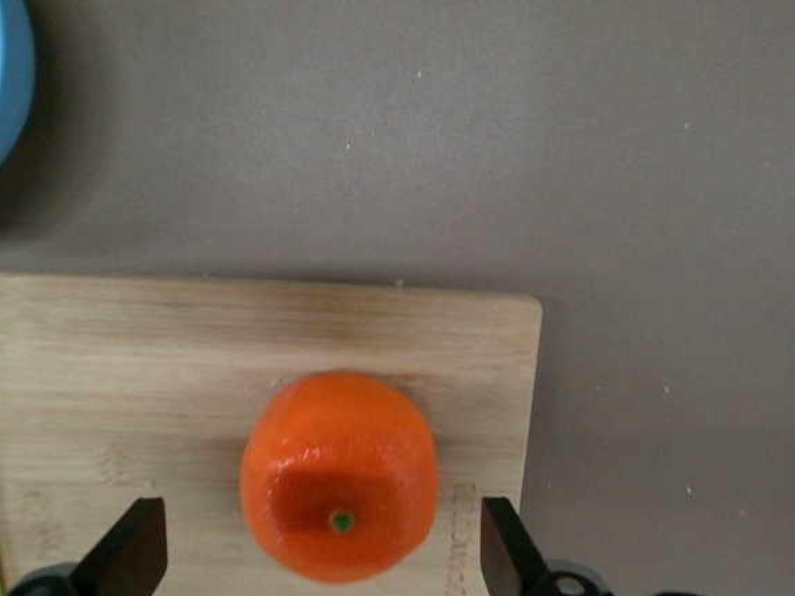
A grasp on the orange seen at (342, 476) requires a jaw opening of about 7.0 cm.
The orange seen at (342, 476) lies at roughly 17.4 cm from the camera.
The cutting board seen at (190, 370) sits 22.3 cm from the camera.
